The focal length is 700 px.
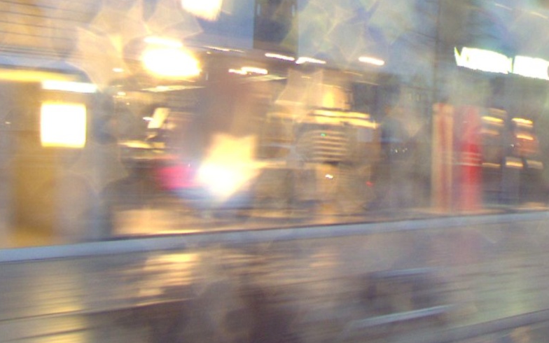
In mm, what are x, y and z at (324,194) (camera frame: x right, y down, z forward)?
(1325, 563, 17716)

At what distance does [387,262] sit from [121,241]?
136 inches

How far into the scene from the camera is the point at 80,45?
868 cm

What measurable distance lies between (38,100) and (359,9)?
5245mm

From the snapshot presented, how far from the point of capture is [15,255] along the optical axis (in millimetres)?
8393

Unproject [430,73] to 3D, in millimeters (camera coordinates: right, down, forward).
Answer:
(3841, -2320, 16704)

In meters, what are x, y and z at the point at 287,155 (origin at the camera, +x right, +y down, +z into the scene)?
(0.49, -0.50, 23.00)

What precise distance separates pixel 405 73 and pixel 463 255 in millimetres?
3497

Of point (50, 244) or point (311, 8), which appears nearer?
point (50, 244)

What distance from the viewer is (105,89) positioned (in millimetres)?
8900

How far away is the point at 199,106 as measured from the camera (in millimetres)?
49638

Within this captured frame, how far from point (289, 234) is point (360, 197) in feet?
20.1

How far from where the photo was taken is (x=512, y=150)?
13244 mm

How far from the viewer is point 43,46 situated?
8.42 m

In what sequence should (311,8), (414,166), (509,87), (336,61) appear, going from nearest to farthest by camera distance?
(311,8)
(509,87)
(414,166)
(336,61)

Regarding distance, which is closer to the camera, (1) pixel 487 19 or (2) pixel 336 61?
(1) pixel 487 19

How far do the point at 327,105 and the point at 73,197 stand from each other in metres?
67.4

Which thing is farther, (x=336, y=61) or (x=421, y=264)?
(x=336, y=61)

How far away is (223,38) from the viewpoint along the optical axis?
964 cm

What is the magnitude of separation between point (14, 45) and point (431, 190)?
1209 centimetres

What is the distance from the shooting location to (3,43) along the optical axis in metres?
8.19

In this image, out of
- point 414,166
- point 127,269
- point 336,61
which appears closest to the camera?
point 127,269

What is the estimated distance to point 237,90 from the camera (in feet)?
32.6
